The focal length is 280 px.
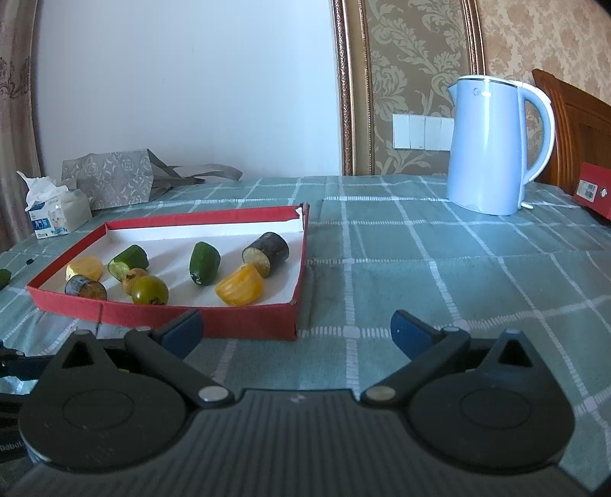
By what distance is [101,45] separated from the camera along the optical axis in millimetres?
649

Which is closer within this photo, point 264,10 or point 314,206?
point 314,206

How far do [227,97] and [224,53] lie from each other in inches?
5.48

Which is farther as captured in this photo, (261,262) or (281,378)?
(261,262)

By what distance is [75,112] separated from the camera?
75.8cm

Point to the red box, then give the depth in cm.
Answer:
(248, 322), 19.3 cm

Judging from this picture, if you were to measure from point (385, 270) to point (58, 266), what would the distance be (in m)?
0.398

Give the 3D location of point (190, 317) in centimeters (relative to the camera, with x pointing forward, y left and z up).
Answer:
(11.1, 4.4, -3.1)

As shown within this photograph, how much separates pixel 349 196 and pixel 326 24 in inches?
21.14

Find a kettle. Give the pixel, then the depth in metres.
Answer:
[493, 149], 0.364 metres

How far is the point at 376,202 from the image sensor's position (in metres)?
0.461

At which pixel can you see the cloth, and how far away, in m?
[439, 275], 0.260 m

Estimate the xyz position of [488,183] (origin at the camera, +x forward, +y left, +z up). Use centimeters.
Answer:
(38.2, -31.5, 9.6)

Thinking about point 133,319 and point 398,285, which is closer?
point 133,319

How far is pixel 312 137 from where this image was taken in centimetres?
76.0

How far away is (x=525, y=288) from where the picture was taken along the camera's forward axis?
0.218 m

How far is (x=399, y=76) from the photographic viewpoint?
1.927 ft

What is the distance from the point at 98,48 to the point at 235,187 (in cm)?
82.7

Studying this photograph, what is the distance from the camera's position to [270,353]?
19.1 cm

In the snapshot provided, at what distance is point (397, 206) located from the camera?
1.432 ft
